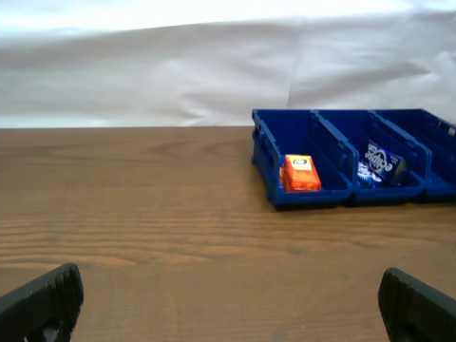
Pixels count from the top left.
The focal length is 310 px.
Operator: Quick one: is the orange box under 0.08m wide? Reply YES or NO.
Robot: YES
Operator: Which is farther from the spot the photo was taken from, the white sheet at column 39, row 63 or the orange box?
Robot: The white sheet
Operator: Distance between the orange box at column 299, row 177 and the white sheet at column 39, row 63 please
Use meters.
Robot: ~0.473m
